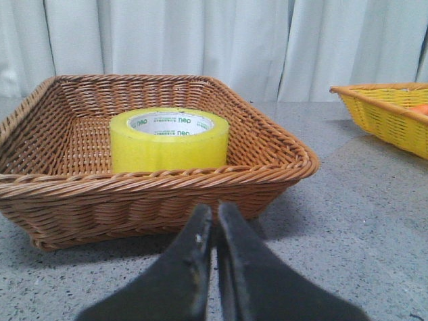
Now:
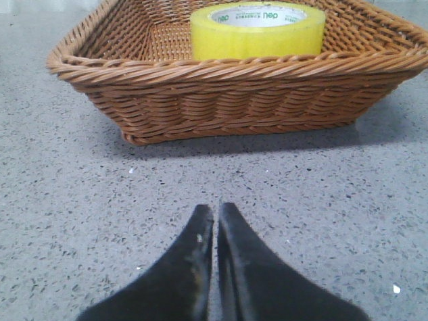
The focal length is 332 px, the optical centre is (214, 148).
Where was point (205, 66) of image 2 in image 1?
[118, 180]
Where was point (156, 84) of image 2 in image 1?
[69, 196]
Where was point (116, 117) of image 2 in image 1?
[25, 225]
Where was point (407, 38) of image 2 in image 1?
[290, 149]
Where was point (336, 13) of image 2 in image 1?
[240, 120]
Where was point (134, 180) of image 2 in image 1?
[40, 292]
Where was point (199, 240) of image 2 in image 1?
on the gripper
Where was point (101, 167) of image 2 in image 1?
[4, 279]
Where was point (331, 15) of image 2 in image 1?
[236, 120]
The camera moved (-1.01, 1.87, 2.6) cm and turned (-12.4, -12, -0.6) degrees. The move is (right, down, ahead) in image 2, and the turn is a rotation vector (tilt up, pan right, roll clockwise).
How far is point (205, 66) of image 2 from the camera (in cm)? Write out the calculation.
In image 1: (118, 180)
Lens distortion: small
Corrected for the turn = (118, 180) rotated by (12.4, 12, 0.6) degrees = (190, 107)
Shift in y = 107 - 66 = 41 px
Pixels from centre = 107 - 148 = -41 px
Depth = (focal length * move down - pixels from centre * move ahead) / shift = (332 * 1.87 - (-41) * 2.6) / 41 = (620.84 - (-106.6)) / 41 = 727.44 / 41 = 17.7 cm
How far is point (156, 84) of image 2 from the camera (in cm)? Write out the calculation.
In image 1: (69, 196)
Lens distortion: small
Corrected for the turn = (69, 196) rotated by (12.4, 12, 0.6) degrees = (147, 122)
Shift in y = 122 - 84 = 38 px
Pixels from centre = 122 - 148 = -26 px
Depth = (focal length * move down - pixels from centre * move ahead) / shift = (332 * 1.87 - (-26) * 2.6) / 38 = (620.84 - (-67.6)) / 38 = 688.44 / 38 = 18.1 cm
